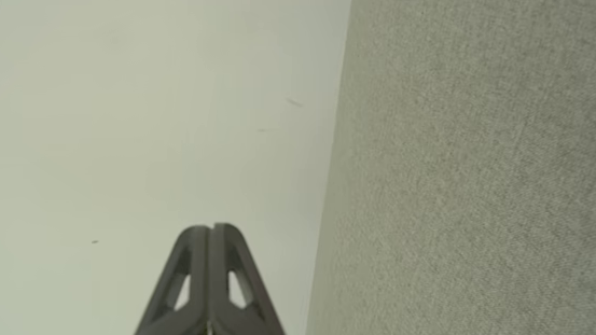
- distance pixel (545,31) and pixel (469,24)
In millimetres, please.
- roughly 50 mm
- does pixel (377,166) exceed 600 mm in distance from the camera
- no
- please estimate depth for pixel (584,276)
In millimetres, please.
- roughly 171 mm
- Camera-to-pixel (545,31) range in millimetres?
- roughly 194 mm
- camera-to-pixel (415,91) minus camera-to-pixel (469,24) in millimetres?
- roughly 49 mm
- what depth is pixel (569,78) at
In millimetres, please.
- roughly 182 mm
